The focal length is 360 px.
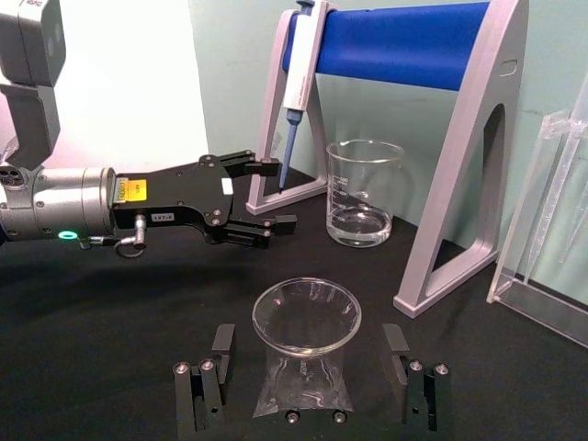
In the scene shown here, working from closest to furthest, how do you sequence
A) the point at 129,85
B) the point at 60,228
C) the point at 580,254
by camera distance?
1. the point at 60,228
2. the point at 580,254
3. the point at 129,85

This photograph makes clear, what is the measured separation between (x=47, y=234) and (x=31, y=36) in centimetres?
15.3

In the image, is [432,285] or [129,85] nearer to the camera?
[432,285]

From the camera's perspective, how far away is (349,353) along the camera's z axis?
0.316m

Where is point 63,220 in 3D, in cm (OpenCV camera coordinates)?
(-17.4, 0.0, 27.4)

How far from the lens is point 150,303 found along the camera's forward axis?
1.229ft

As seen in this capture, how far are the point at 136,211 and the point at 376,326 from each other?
23.7 cm

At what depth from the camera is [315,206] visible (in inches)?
22.66

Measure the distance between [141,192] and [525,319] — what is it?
1.223ft

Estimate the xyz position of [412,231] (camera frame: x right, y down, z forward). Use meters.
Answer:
(0.168, 0.015, 0.505)

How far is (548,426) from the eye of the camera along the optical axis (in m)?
0.254

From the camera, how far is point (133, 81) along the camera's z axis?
2.967ft

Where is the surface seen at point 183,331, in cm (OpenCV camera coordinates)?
(-10.2, 10.4, 33.9)

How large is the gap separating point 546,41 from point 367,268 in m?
0.282

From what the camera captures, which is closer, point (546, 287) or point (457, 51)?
point (457, 51)

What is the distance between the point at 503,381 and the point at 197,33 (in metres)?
0.958

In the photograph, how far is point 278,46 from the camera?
0.471m

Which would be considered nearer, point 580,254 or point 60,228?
point 60,228

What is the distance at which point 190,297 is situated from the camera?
1.253 feet

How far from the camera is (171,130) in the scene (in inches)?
39.62

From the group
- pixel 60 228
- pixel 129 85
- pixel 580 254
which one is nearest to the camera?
pixel 60 228

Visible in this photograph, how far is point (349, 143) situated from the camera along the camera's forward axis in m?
0.488

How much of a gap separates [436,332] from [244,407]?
0.185 meters
